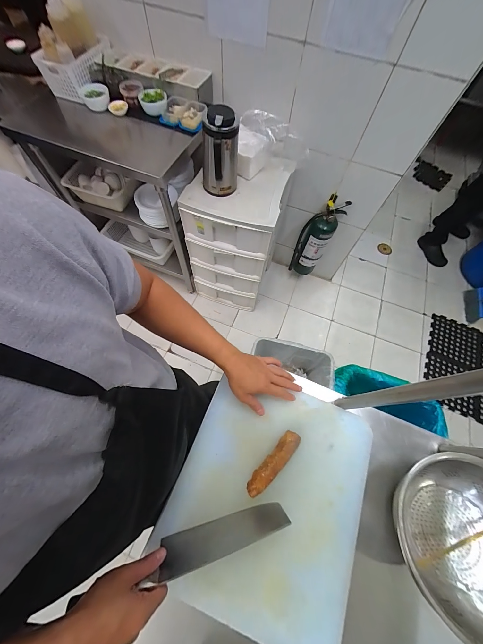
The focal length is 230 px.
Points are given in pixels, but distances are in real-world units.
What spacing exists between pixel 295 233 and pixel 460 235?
1.556 meters

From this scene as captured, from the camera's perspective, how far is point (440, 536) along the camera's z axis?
1.428 feet

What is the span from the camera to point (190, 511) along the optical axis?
0.432 meters

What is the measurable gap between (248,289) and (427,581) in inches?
46.64

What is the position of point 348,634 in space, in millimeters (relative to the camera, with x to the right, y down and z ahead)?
(195, 570, 428)

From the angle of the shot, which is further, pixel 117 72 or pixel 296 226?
pixel 296 226

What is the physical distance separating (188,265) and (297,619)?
1.354 m

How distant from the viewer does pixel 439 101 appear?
2.641 ft

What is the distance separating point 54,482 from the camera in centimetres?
20.1

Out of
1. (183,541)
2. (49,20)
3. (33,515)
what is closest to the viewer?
(33,515)

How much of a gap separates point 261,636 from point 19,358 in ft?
1.806

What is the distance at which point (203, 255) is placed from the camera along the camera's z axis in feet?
4.035

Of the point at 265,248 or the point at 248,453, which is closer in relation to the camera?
the point at 248,453

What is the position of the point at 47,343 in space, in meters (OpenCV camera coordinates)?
(-0.148, 0.016, 0.179)

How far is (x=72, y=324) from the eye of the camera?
0.197m

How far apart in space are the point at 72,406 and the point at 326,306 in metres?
1.646

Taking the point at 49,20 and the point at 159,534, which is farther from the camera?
the point at 49,20

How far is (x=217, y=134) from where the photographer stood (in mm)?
779

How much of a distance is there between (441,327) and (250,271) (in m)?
1.437

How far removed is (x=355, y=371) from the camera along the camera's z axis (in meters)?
1.013

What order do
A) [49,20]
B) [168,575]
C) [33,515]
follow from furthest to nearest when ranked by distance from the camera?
1. [49,20]
2. [168,575]
3. [33,515]

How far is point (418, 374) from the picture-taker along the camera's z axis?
4.722 feet

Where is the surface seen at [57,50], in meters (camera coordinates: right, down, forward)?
(-0.659, -0.974, 0.843)
